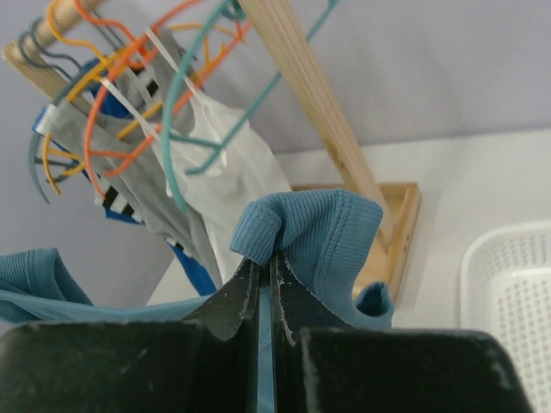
**Which lies at the greater depth: the spot at 249,51 or the spot at 225,241?**
The spot at 249,51

**Relative to the spot at 165,122, how far back does the spot at 147,87 sit, in cm?**
29.5 centimetres

**closer to camera: the spot at 34,33 or the spot at 300,348?**
The spot at 300,348

**What's the as-the-crow-flies distance from the spot at 165,122 to the spot at 225,241, in cm?**
34.0 centimetres

**What's the depth of the spot at 445,21 in this frame, in cm?**
54.7 centimetres

